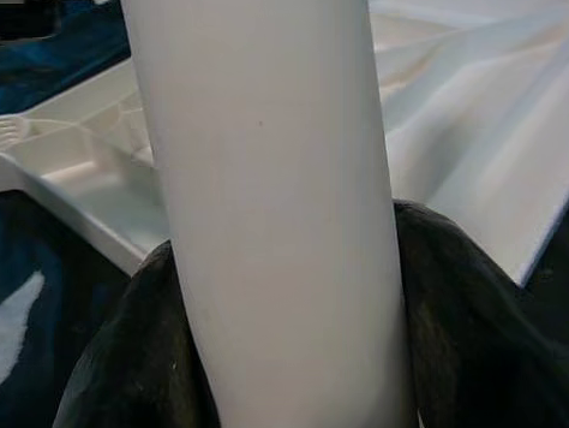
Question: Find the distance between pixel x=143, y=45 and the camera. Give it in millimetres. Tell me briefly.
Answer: About 63 millimetres from the camera.

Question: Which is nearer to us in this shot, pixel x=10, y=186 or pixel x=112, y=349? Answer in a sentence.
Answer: Pixel x=112, y=349 sits closer.

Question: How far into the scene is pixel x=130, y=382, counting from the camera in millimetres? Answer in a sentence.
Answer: I'd say 59 millimetres.

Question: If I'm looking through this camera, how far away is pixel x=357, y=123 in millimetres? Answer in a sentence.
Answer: Its depth is about 66 millimetres.

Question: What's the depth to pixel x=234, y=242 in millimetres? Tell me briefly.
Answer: 64 millimetres from the camera.

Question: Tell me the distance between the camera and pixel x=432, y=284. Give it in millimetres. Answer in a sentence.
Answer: The depth is 69 millimetres.

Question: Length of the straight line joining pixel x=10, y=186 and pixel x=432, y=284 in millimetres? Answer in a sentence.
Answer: They're about 279 millimetres apart.

